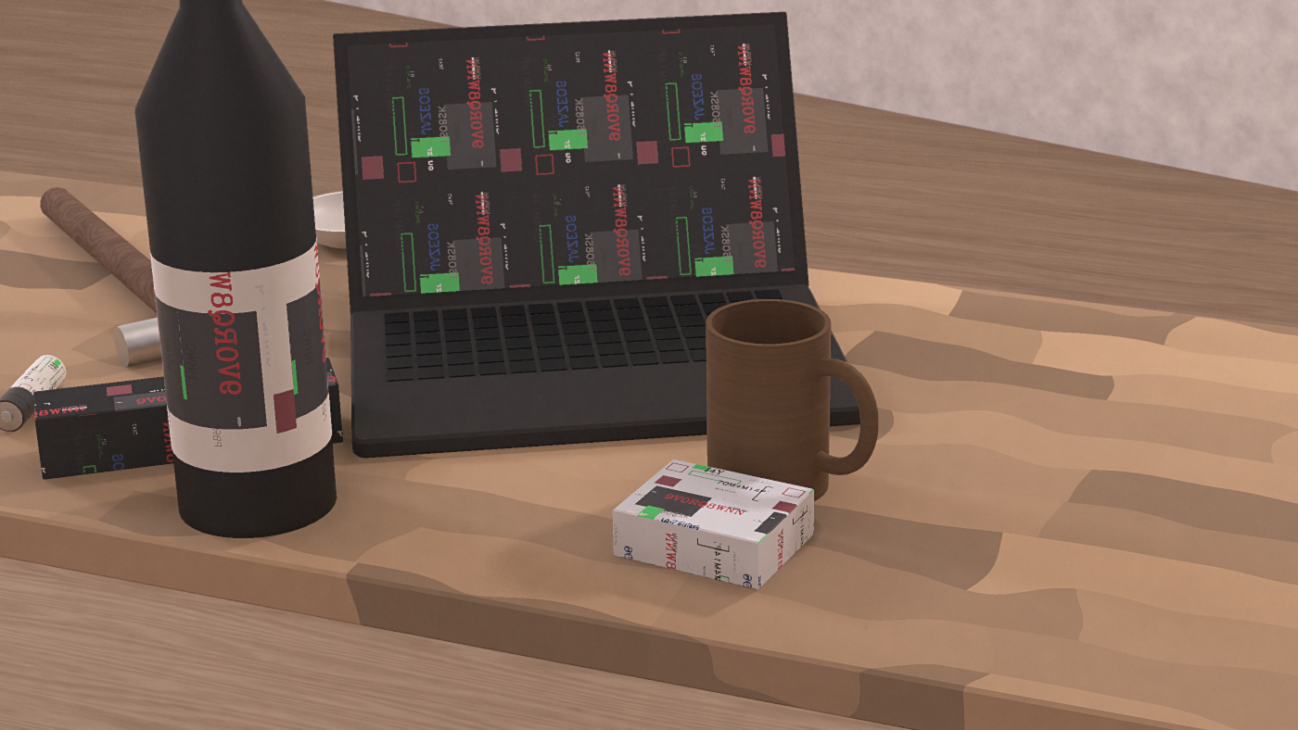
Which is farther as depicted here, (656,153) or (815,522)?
(656,153)

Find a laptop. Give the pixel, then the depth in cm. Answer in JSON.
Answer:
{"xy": [561, 224], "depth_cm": 154.7}

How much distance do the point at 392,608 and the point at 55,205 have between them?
0.630 metres

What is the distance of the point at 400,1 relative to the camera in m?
5.310

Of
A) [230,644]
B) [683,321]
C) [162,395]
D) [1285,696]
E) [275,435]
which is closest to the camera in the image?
[1285,696]

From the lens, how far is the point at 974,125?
4.458 metres

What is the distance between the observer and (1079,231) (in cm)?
391.9

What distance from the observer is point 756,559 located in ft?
3.897

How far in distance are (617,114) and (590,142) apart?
0.027 meters

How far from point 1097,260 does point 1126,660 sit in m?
2.730

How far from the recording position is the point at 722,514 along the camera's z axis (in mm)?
1213

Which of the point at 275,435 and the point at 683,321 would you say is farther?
the point at 683,321

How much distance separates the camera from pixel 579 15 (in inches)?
196.41

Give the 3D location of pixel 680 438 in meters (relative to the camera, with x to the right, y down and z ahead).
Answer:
(0.019, 0.044, 1.366)

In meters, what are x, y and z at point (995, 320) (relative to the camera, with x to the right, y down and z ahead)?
(0.229, -0.029, 1.526)

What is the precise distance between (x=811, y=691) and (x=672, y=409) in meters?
0.283

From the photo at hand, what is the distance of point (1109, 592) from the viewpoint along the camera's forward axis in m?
1.186

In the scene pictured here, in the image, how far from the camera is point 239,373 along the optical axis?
122.0cm

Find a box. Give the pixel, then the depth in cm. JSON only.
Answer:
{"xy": [714, 523], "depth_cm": 120.3}
